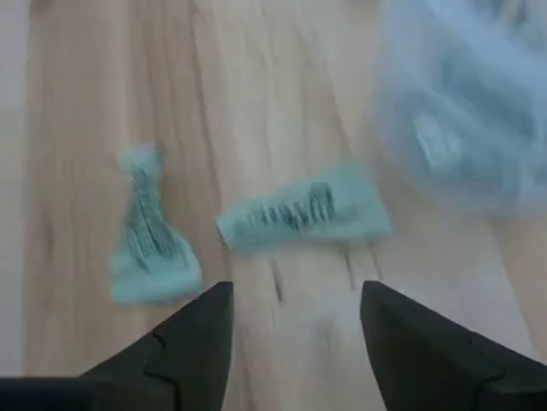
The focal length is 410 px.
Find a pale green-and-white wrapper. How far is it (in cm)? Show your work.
Pixel: (329, 207)
Edges: (231, 248), (377, 195)
Size in the image = √((377 − 231)² + (248 − 195)²) = 155 px
Physical size ≈ 5.6 cm
Depth = focal length × physical size ÷ size in the image = 410 × 5.6 ÷ 155 = 14.8 cm
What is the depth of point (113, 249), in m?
0.151
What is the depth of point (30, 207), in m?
0.158
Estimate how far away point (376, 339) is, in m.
0.095
